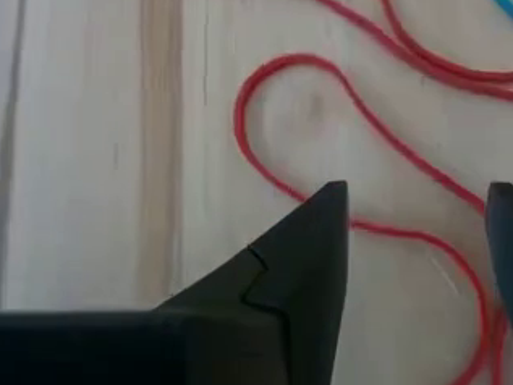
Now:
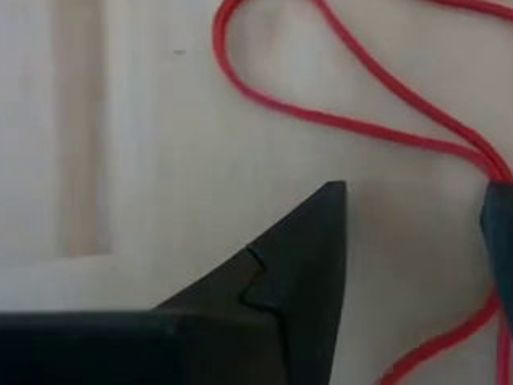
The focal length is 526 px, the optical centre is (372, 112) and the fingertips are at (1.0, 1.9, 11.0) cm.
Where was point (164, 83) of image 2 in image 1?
[228, 159]
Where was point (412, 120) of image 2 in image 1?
[438, 196]
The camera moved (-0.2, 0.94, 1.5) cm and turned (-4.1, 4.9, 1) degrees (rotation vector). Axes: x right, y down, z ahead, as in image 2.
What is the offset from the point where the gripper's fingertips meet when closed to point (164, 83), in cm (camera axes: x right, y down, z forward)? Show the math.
Match in image 1: (228, 159)
Lens distortion: small
With the camera's turn undone = (228, 159) rotated by (4.1, -4.9, -1) degrees = (180, 125)
Disparity in y = 125 − 83 = 42 px
Pixels from centre = 125 − 112 = 13 px
Depth = (focal length × move down − pixels from centre × move ahead) ÷ disparity = (526 × 0.94 − 13 × 1.5) ÷ 42 = (494.44 − 19.5) ÷ 42 = 474.94 ÷ 42 = 11.3 cm
Right of the camera = (x − centre x) × depth ÷ focal length = (164 − 372) × 11.3 ÷ 526 = -4.5 cm
Down from the camera = (y − centre y) × depth ÷ focal length = (83 − 112) × 11.3 ÷ 526 = -0.6 cm
From the fingertips = (right, down, depth) − fingertips = (-4.5, -0.6, 11.3) − (1.0, 1.9, 11.0) = (-5.5, -2.5, 0.3) cm
Between the fingers? no
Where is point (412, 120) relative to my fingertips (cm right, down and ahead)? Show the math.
Match in image 1: (438, 196)
Lens distortion: small
With the camera's turn undone = (438, 196) rotated by (4.1, -4.9, -1) degrees = (393, 157)
Disparity in y = 157 − 120 = 37 px
Pixels from centre = 157 − 112 = 45 px
Depth = (focal length × move down − pixels from centre × move ahead) ÷ disparity = (526 × 0.94 − 45 × 1.5) ÷ 37 = (494.44 − 67.5) ÷ 37 = 426.94 ÷ 37 = 11.5 cm
Right of the camera = (x − centre x) × depth ÷ focal length = (412 − 372) × 11.5 ÷ 526 = 0.9 cm
Down from the camera = (y − centre y) × depth ÷ focal length = (120 − 112) × 11.5 ÷ 526 = 0.2 cm
From the fingertips = (right, down, depth) − fingertips = (0.9, 0.2, 11.5) − (1.0, 1.9, 11.0) = (-0.1, -1.7, 0.5) cm
Between the fingers? maybe
